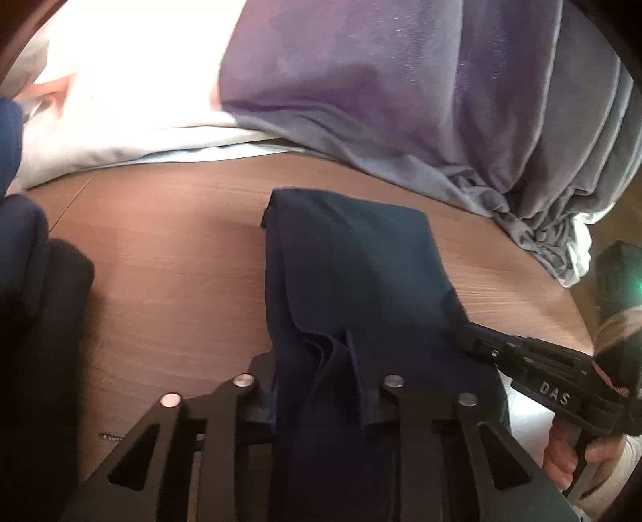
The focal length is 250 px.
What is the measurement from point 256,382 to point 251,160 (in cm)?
23.7

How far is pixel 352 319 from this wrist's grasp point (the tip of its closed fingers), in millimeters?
23

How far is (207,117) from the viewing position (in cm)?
21.2

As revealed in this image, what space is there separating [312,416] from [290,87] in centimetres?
27.9

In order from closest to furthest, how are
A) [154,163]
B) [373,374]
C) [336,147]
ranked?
[373,374] < [154,163] < [336,147]

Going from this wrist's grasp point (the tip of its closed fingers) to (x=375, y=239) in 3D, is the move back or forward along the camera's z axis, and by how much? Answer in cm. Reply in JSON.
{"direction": "forward", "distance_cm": 4.0}

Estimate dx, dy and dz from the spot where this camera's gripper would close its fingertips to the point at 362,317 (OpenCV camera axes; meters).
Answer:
(0.025, -0.008, 0.013)

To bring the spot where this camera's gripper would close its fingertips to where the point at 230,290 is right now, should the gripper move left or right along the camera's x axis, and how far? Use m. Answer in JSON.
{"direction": "left", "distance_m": 0.054}

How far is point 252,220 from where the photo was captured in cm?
18.3

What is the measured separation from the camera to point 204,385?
0.335ft

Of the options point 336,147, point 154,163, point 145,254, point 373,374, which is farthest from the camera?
point 336,147

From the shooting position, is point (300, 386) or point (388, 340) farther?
point (388, 340)

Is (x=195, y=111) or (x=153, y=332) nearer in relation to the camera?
(x=153, y=332)

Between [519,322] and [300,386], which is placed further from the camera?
[519,322]

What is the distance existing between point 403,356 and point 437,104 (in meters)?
0.27

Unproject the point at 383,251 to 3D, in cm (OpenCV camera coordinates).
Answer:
(4.4, -1.5, 16.8)

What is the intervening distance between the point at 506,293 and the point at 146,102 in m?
0.47

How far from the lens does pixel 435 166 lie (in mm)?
333

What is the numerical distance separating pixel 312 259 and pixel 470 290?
17.1cm

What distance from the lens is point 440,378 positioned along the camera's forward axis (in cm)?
13.4

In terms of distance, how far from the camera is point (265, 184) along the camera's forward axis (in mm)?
219

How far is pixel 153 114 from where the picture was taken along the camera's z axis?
0.18 m

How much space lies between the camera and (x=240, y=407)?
0.07m

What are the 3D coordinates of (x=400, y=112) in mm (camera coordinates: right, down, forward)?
(95, -191, 236)

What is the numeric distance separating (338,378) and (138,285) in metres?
0.13

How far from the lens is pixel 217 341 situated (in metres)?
0.12

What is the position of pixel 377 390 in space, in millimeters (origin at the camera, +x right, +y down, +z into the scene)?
(20, 42, 79)
